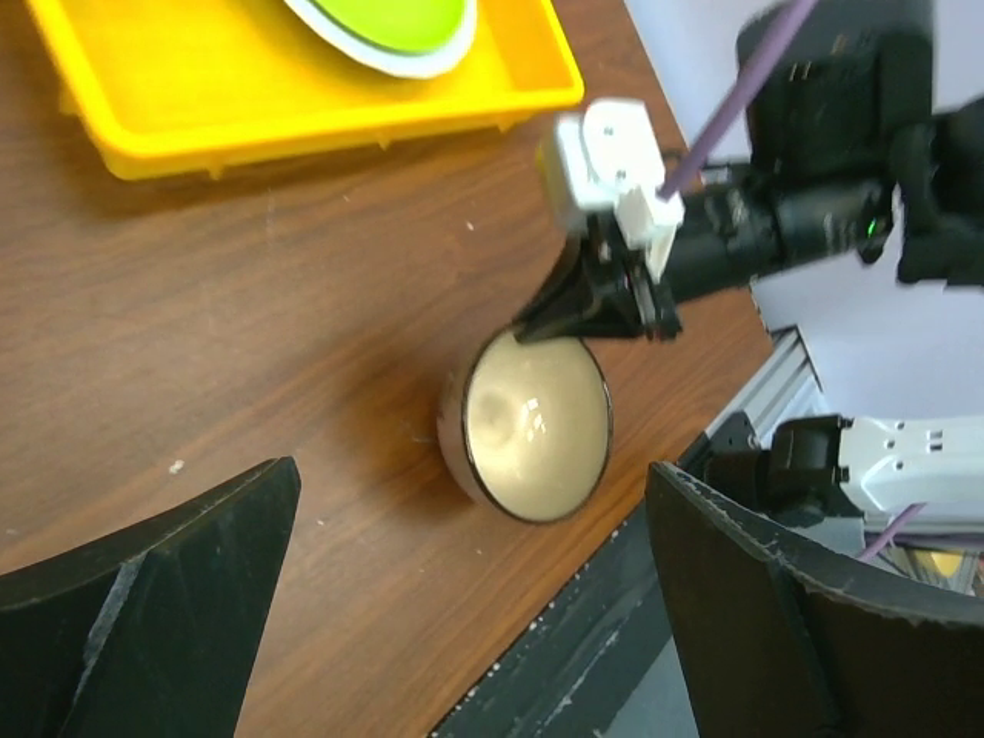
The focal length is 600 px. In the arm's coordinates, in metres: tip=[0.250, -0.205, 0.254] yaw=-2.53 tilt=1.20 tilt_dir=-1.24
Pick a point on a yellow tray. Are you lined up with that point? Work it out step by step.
Yellow tray: at (179, 85)
Where the gripper would land if lowered vertically: (233, 507)
Error right in the image ≈ -0.063 m
Error up in the image ≈ 0.246 m
Image right, in the arm's axes = (cos(yaw), sin(yaw)) = (cos(-2.53), sin(-2.53)) = (-0.819, -0.574)
Image up, in the arm's axes = (-sin(yaw), cos(yaw)) = (0.574, -0.819)
Move = error right · image right + error up · image up = -0.063 · (-0.819, -0.574) + 0.246 · (0.574, -0.819) = (0.193, -0.165) m
Goal = tip + move = (0.250, -0.205) + (0.193, -0.165) = (0.443, -0.370) m
Distance to move = √(0.193² + (-0.165)²) = 0.254 m
Lined up (within 0.02 m)? 0.254 ≥ 0.02, so no
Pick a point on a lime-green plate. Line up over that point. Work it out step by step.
Lime-green plate: at (408, 26)
Where the gripper would land if lowered vertically: (233, 507)
Error right in the image ≈ 0.068 m
Error up in the image ≈ 0.341 m
Image right, in the arm's axes = (cos(yaw), sin(yaw)) = (cos(-2.53), sin(-2.53)) = (-0.819, -0.574)
Image up, in the arm's axes = (-sin(yaw), cos(yaw)) = (0.574, -0.819)
Move = error right · image right + error up · image up = 0.068 · (-0.819, -0.574) + 0.341 · (0.574, -0.819) = (0.140, -0.318) m
Goal = tip + move = (0.250, -0.205) + (0.140, -0.318) = (0.390, -0.523) m
Distance to move = √(0.140² + (-0.318)²) = 0.347 m
Lined up before moving (within 0.02 m)? 0.347 ≥ 0.02, so no
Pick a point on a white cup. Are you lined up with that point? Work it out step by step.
White cup: at (525, 418)
Where the gripper would land if lowered vertically: (233, 507)
Error right in the image ≈ 0.183 m
Error up in the image ≈ 0.068 m
Image right, in the arm's axes = (cos(yaw), sin(yaw)) = (cos(-2.53), sin(-2.53)) = (-0.819, -0.574)
Image up, in the arm's axes = (-sin(yaw), cos(yaw)) = (0.574, -0.819)
Move = error right · image right + error up · image up = 0.183 · (-0.819, -0.574) + 0.068 · (0.574, -0.819) = (-0.111, -0.161) m
Goal = tip + move = (0.250, -0.205) + (-0.111, -0.161) = (0.139, -0.366) m
Distance to move = √((-0.111)² + (-0.161)²) = 0.196 m
Lined up (within 0.02 m)? 0.196 ≥ 0.02, so no
